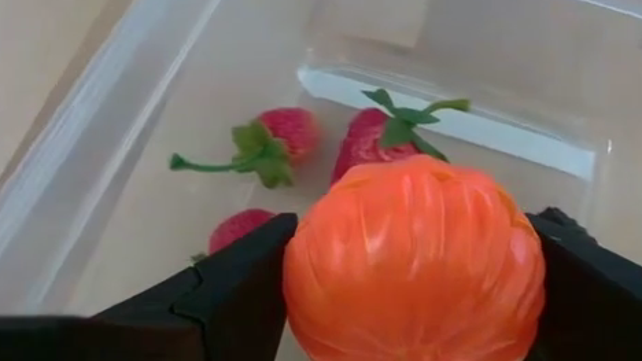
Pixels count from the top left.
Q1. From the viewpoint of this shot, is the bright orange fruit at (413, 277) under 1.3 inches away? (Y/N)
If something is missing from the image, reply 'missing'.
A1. N.

